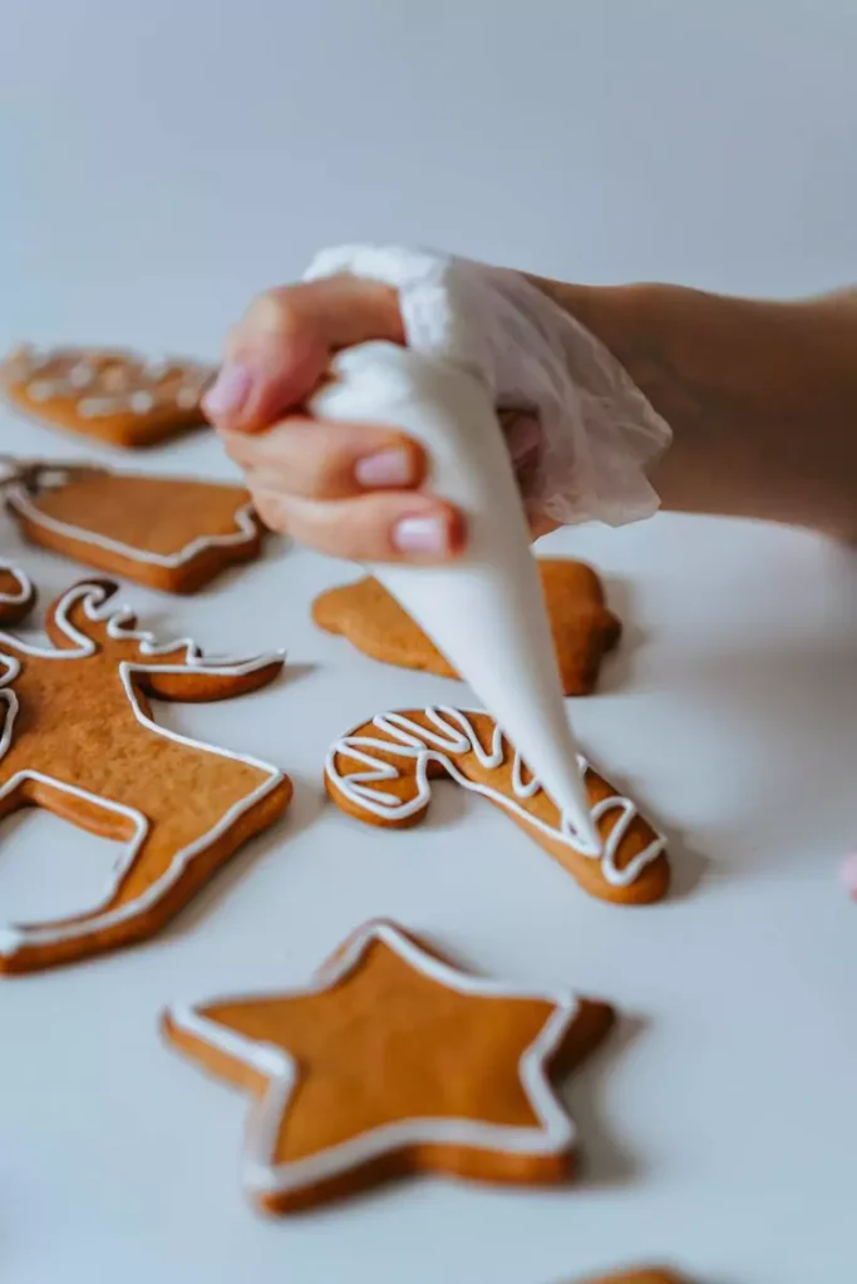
the candy cane shaped cookie at (500, 776) camera distance: 41.8 centimetres
